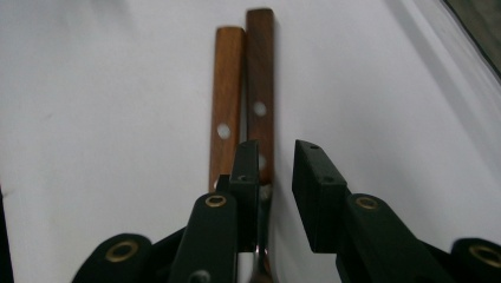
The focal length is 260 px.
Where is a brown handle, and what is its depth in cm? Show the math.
Pixel: (231, 34)
Opposite edges: (213, 108), (239, 109)
Size in pixels = sqrt((239 - 213)^2 + (109 - 108)^2) = 26 px
True size: about 1.4 cm
Depth = focal length * true size / size in pixels = 260 * 1.4 / 26 = 14.0 cm
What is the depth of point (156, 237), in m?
0.122
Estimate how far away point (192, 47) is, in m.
0.149
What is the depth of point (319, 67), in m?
0.143
